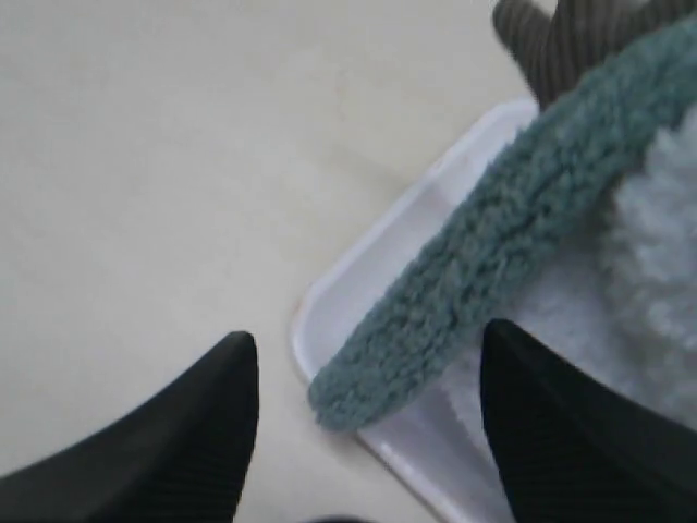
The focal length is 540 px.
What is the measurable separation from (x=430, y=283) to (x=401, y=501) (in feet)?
0.353

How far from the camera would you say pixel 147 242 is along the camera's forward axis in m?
0.275

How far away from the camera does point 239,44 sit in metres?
0.344

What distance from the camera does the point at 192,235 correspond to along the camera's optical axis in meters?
0.277

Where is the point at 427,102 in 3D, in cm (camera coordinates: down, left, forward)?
(-8.1, -4.7, 31.8)

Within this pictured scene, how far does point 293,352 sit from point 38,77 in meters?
0.238

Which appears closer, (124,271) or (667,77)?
(667,77)

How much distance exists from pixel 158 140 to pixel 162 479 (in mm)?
270

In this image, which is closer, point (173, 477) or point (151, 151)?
point (173, 477)

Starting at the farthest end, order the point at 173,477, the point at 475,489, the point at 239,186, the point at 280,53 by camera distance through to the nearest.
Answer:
the point at 280,53 → the point at 239,186 → the point at 475,489 → the point at 173,477

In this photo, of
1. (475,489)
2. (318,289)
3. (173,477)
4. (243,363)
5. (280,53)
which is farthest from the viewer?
(280,53)

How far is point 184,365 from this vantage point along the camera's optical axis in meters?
0.244

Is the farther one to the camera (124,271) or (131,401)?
(124,271)

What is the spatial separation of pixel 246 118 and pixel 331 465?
196 millimetres

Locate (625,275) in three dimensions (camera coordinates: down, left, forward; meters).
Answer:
(0.008, -0.063, 0.122)

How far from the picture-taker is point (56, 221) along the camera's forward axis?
11.06 inches

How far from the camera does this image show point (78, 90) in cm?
32.5

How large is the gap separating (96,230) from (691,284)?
0.859 ft

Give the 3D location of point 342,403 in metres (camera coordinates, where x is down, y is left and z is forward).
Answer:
(0.060, 0.002, 0.197)

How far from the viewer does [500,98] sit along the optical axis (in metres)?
0.320

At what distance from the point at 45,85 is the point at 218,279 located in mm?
175

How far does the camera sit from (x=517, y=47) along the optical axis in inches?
6.50

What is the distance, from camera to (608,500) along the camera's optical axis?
0.063 m
